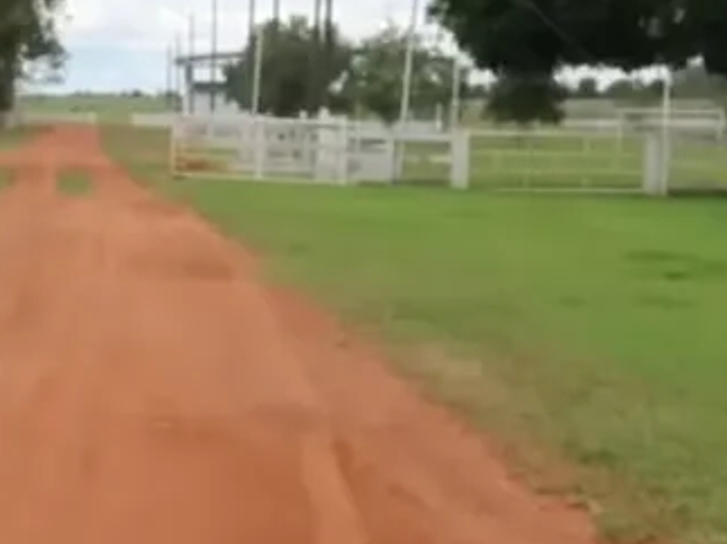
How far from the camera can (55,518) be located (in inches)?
330

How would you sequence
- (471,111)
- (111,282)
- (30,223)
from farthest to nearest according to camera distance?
1. (471,111)
2. (30,223)
3. (111,282)

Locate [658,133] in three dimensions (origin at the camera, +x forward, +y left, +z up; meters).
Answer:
(46.79, -5.37, 2.53)

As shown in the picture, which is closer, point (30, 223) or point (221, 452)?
point (221, 452)

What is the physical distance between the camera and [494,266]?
71.1 ft

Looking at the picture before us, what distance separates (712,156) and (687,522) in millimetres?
44290

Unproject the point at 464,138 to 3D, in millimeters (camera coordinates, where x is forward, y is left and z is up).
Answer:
(46809, -1853, 2466)

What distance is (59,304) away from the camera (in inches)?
631

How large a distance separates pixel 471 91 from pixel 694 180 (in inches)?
844

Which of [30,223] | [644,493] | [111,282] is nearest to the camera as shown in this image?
[644,493]

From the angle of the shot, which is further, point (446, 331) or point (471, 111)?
point (471, 111)

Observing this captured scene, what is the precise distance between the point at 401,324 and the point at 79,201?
16.3 meters

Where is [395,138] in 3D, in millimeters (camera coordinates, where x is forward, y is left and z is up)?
(47330, -579, 2500)

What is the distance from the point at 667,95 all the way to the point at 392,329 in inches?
1651

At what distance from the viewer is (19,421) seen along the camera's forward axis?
415 inches

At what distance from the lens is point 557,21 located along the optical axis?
44.7 m

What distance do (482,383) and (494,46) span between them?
3370 centimetres

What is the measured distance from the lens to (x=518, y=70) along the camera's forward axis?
46863 mm

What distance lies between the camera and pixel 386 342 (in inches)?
575

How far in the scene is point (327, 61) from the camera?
72229 mm

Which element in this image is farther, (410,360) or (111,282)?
(111,282)

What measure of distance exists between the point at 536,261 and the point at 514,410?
1104 cm

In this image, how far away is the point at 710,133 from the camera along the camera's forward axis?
50178mm
